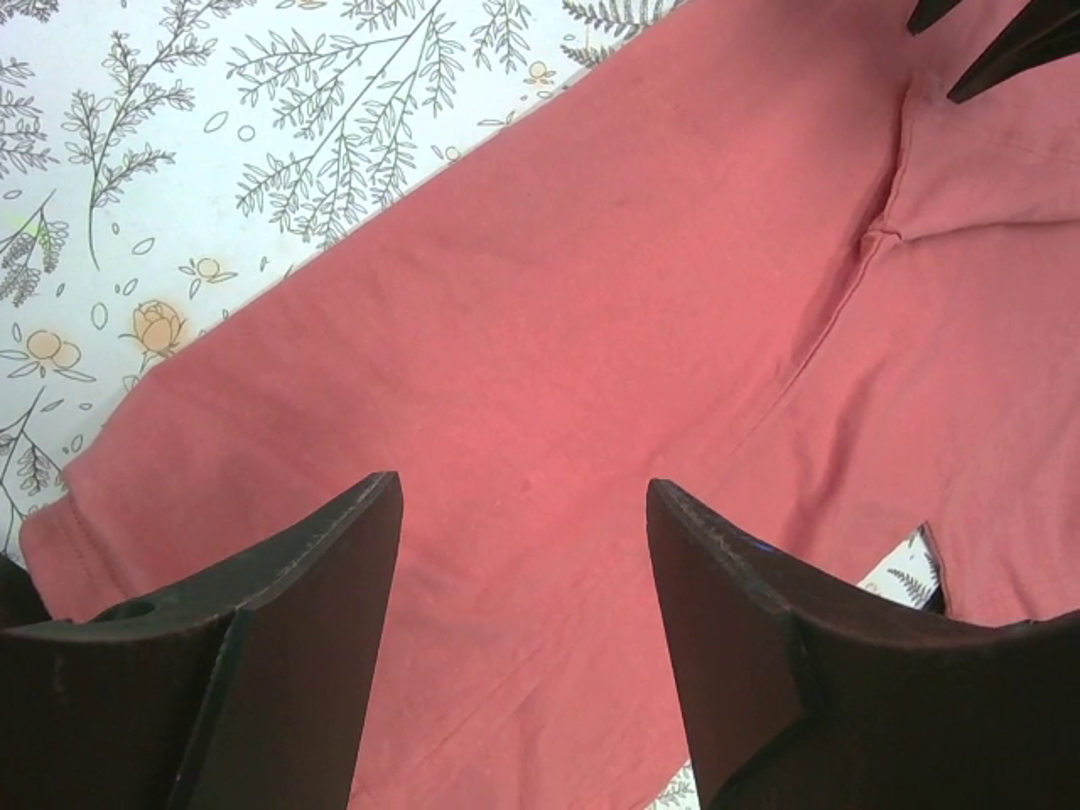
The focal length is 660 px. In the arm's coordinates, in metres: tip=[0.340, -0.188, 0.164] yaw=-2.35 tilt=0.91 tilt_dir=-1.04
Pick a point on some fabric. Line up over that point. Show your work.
Fabric: pixel (778, 294)
Where the gripper would land: (418, 448)
Offset right in the image ≈ 0.179 m
Offset up in the image ≈ 0.076 m
Image right, in the arm's axes = (cos(yaw), sin(yaw)) = (cos(-2.35), sin(-2.35)) = (-0.703, -0.711)
Image up, in the arm's axes = (-sin(yaw), cos(yaw)) = (0.711, -0.703)
Move = offset right × image right + offset up × image up = 0.179 × (-0.703, -0.711) + 0.076 × (0.711, -0.703) = (-0.072, -0.181) m
Goal = tip + move = (0.340, -0.188) + (-0.072, -0.181) = (0.268, -0.369) m
Distance to move = √((-0.072)² + (-0.181)²) = 0.195 m
Already lined up (within 0.02 m)? 0.195 ≥ 0.02, so no
